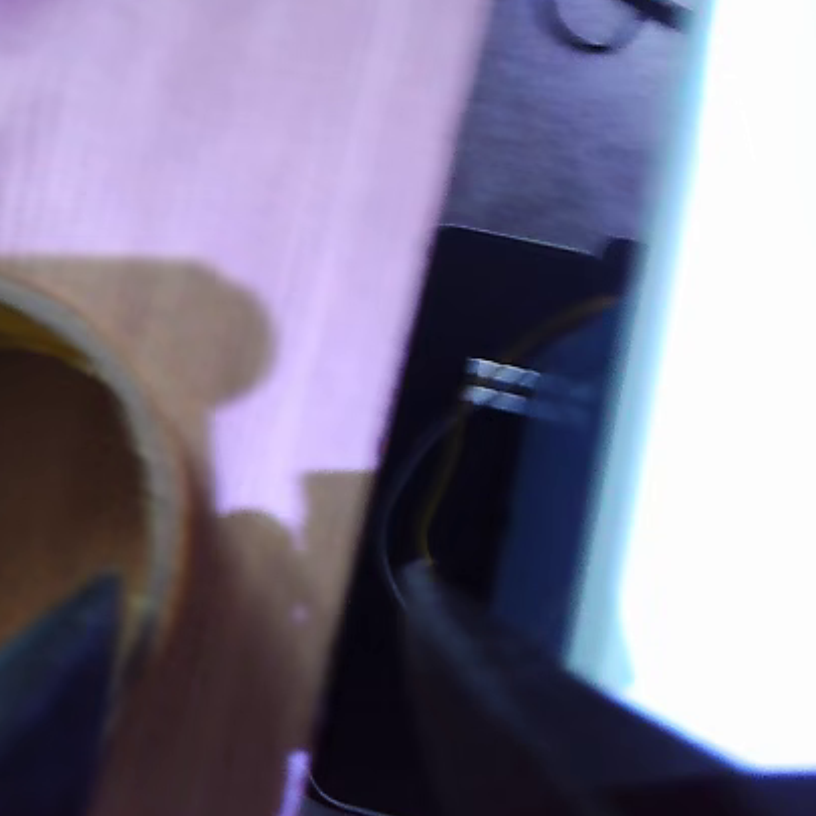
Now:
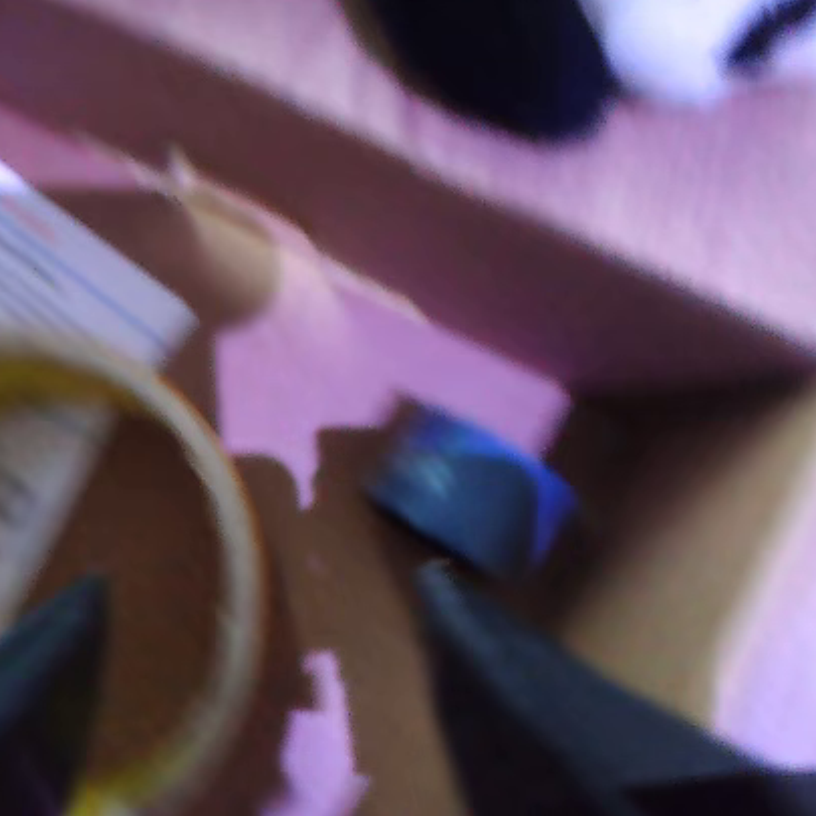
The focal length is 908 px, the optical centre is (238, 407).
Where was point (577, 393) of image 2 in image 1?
out of view
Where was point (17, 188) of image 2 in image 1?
out of view
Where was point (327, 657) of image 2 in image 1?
out of view
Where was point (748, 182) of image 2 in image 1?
out of view
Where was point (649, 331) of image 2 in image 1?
out of view
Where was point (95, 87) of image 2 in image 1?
out of view
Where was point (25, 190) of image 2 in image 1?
out of view
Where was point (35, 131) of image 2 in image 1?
out of view
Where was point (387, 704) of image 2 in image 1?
out of view
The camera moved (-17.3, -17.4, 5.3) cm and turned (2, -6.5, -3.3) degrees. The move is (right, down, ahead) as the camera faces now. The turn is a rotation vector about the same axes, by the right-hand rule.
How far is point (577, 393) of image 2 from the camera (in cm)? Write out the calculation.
In image 1: out of view, so can't triangulate
Depth ~ 18.5 cm
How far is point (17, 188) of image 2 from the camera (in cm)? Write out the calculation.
In image 1: out of view, so can't triangulate
Depth ~ 20.4 cm
